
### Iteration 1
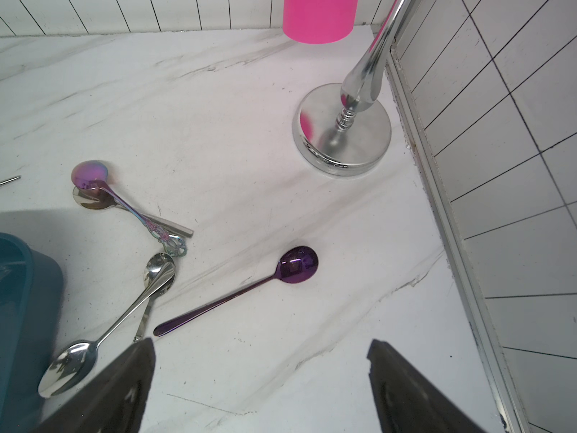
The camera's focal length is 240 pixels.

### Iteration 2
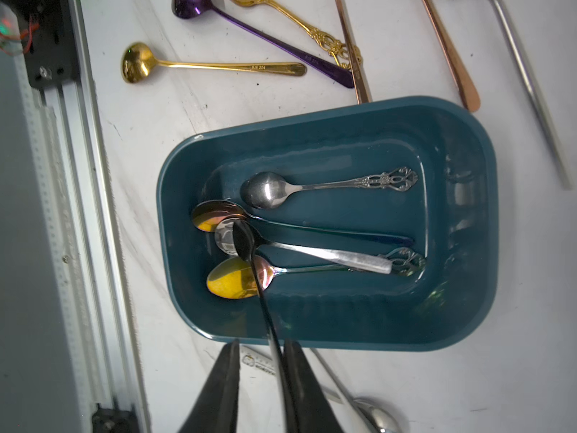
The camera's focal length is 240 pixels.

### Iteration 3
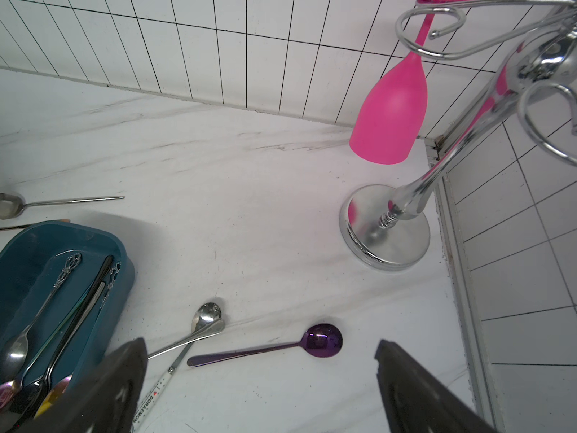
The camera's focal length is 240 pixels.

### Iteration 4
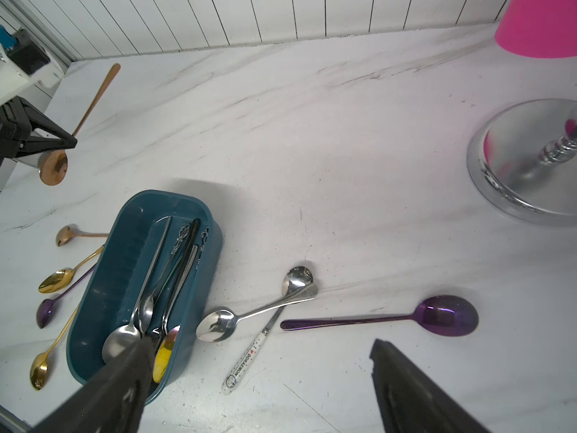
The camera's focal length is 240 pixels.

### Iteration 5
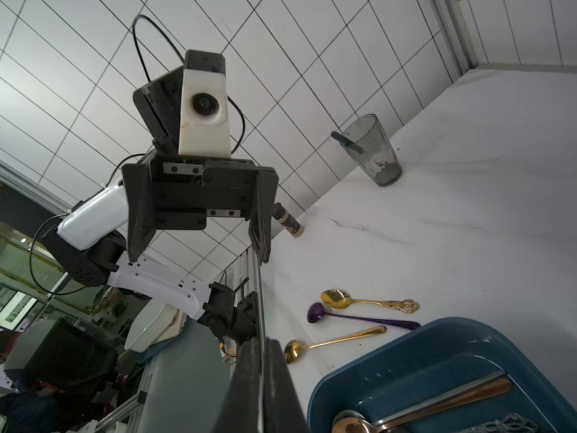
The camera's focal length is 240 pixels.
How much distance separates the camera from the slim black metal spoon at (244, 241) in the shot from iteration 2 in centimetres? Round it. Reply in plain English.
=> I'd say 24 cm.
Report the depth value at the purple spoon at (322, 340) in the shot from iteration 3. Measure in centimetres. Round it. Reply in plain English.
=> About 33 cm.
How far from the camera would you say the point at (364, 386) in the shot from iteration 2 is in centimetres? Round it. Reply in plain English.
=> Close to 26 cm.
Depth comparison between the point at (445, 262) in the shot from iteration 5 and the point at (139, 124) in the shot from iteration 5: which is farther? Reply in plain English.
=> The more distant is the point at (139, 124) in the shot from iteration 5.
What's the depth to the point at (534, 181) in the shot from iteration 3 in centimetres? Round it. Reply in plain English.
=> About 40 cm from the camera.
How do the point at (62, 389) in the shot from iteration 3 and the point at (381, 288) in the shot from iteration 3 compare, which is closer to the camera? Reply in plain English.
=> That would be the point at (62, 389) in the shot from iteration 3.
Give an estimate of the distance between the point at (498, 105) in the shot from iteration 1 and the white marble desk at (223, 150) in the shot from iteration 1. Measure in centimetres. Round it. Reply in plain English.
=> They're about 37 cm apart.
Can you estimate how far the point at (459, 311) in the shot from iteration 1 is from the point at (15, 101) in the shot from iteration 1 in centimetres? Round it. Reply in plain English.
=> ~70 cm
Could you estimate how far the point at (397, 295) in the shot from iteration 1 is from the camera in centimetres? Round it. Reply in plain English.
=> I'd say 32 cm.
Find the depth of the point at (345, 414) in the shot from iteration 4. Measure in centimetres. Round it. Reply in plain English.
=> The camera is 28 cm from the point at (345, 414) in the shot from iteration 4.
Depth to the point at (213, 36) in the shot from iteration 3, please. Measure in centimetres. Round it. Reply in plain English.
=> The camera is 45 cm from the point at (213, 36) in the shot from iteration 3.
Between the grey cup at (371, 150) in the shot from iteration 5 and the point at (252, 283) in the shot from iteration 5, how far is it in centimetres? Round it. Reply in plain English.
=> Estimated: 45 cm.
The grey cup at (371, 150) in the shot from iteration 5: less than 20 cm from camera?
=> nope
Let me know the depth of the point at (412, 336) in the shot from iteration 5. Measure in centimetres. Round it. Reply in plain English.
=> 30 cm from the camera.
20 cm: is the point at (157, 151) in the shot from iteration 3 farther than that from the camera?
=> yep
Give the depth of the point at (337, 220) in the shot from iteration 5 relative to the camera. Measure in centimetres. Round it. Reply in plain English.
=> 63 cm or so.
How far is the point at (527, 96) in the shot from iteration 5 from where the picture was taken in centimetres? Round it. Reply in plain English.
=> That's 48 cm.
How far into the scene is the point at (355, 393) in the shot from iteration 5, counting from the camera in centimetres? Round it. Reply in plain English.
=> Looks like 35 cm.
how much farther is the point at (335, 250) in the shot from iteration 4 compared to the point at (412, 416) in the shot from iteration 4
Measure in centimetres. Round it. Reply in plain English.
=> 25 cm, approximately.
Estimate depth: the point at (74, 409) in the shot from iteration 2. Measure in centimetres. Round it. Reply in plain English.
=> I'd say 32 cm.
